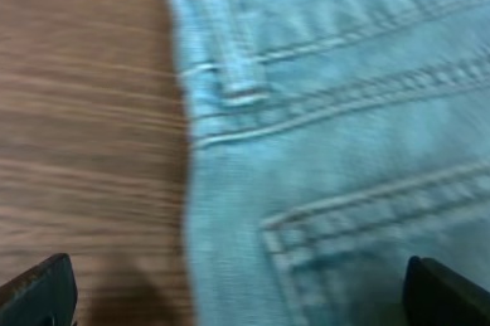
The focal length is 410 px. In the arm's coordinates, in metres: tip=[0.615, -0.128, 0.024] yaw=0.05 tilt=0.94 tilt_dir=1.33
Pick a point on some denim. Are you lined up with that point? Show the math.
Denim: pixel (420, 83)
Spot straight below the gripper: (231, 280)
Error right in the picture ≈ 0.055 m
Error up in the picture ≈ 0.060 m
Picture right, in the arm's axes = (cos(yaw), sin(yaw)) = (cos(0.05), sin(0.05)) = (0.999, 0.050)
Picture up, in the arm's axes = (-sin(yaw), cos(yaw)) = (-0.050, 0.999)
Move = error right · picture right + error up · picture up = 0.055 · (0.999, 0.050) + 0.060 · (-0.050, 0.999) = (0.052, 0.063) m
New position = tip + move = (0.615, -0.128) + (0.052, 0.063) = (0.667, -0.065) m
Distance to move = √(0.052² + 0.063²) = 0.082 m
Lined up (within 0.02 m)? 0.082 ≥ 0.02, so no
